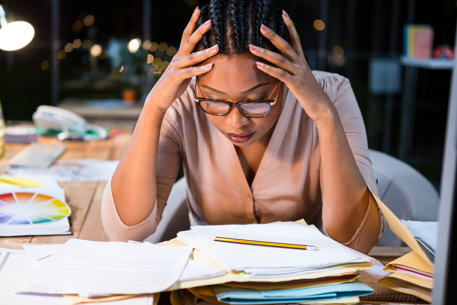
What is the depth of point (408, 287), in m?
0.724
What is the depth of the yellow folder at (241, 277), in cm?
66.2
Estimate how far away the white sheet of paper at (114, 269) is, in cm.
68.3
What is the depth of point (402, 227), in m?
0.747
